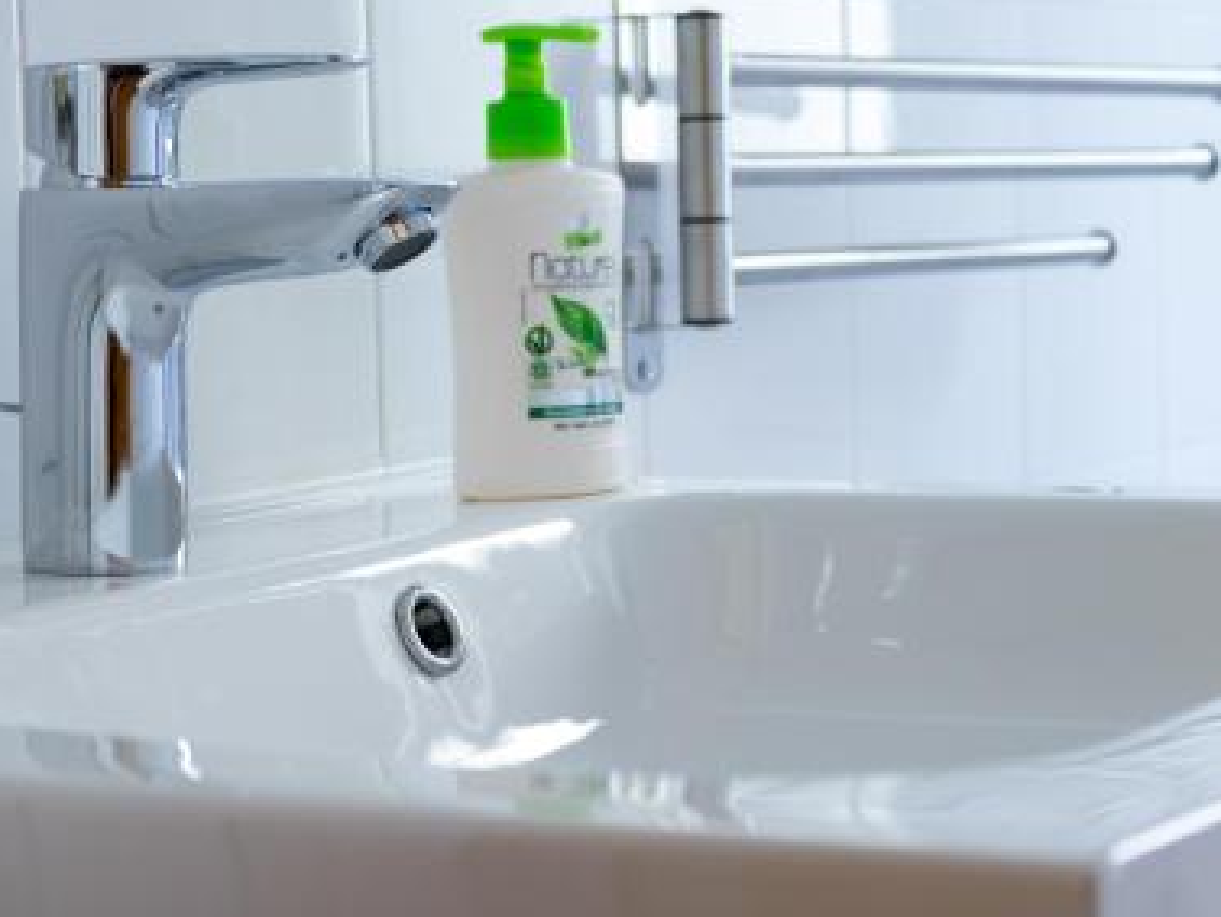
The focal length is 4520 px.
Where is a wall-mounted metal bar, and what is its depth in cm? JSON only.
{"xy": [921, 257], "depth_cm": 199.5}
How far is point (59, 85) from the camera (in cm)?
143.3
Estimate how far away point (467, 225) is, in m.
1.614
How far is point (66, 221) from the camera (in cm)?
143.9
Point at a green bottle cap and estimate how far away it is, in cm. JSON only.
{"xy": [529, 92], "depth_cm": 160.3}
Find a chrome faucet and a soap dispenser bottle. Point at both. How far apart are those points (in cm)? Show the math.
Chrome faucet: at (150, 283), depth ≈ 143.7 cm
Soap dispenser bottle: at (536, 296), depth ≈ 160.4 cm
Difference in the image plane ≈ 12.7 cm
Depth difference = 160.4 − 143.7 = 16.7 cm
Distance = √(difference in the image plane² + depth difference²) = √(12.7² + 16.7²) = 21.0 cm
